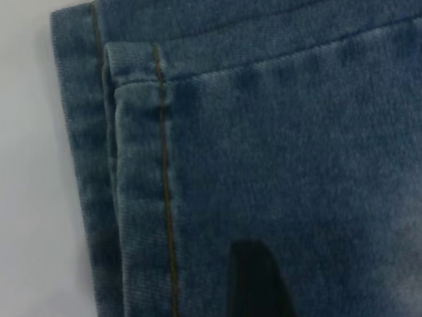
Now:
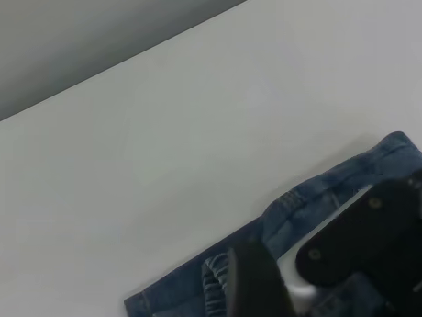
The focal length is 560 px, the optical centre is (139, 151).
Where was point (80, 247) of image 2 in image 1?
out of view
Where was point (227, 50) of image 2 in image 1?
out of view
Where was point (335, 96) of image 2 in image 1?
out of view
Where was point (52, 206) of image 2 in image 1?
out of view
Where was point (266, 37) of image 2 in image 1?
out of view
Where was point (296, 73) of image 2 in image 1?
out of view
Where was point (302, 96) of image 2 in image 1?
out of view
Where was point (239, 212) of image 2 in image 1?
out of view
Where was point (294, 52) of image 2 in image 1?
out of view
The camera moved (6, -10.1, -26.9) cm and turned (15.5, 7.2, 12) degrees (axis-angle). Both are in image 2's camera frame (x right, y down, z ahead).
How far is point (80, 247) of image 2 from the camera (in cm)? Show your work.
Same point in image 1: out of view, so can't triangulate
Depth by eye ≈ 39.7 cm
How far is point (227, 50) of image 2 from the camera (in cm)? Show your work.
Same point in image 1: out of view, so can't triangulate
Depth by eye ≈ 45.5 cm
